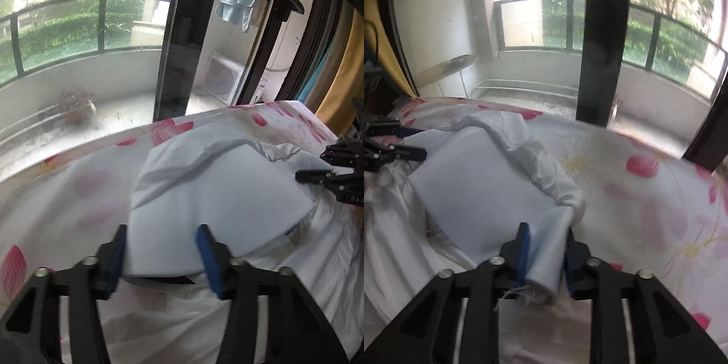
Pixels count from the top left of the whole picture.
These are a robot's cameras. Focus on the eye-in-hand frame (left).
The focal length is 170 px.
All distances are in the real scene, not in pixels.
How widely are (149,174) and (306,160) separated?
0.210 meters

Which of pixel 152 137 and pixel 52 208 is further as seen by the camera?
pixel 152 137

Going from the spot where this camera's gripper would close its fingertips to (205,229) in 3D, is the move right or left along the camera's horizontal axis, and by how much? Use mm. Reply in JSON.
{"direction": "right", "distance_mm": 30}

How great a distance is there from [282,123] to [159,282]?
362 millimetres

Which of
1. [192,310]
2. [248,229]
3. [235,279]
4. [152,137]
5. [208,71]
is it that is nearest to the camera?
[235,279]

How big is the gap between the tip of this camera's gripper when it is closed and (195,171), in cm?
5.3

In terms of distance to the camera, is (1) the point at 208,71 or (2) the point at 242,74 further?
(2) the point at 242,74

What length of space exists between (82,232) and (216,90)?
1.310 ft

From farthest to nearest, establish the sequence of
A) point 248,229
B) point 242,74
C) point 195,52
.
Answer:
point 242,74 → point 195,52 → point 248,229

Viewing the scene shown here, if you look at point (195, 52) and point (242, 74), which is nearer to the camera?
point (195, 52)

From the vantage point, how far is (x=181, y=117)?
0.226m

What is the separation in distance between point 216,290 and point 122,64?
0.309 meters

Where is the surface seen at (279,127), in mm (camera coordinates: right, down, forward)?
(192, -105, 287)

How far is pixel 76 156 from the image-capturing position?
0.148 metres

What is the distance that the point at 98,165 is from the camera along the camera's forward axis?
0.148m

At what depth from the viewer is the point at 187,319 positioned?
9.1 cm

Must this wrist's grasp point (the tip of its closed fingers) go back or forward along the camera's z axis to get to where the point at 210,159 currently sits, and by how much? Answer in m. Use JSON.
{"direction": "forward", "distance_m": 0.021}

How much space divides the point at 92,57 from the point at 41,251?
0.858 ft

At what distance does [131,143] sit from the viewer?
0.175 metres

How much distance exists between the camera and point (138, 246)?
10.3cm

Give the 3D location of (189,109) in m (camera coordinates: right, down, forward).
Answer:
(0.020, -0.159, 0.355)

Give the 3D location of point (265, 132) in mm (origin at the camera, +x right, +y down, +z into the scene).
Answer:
(142, -81, 258)

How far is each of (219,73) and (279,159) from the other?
0.255 meters

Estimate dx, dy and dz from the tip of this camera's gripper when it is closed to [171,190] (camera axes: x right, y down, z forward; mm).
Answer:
(6, -29, 3)

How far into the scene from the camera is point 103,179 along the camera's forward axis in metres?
0.141

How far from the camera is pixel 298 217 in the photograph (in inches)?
5.28

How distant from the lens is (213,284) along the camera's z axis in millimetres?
71
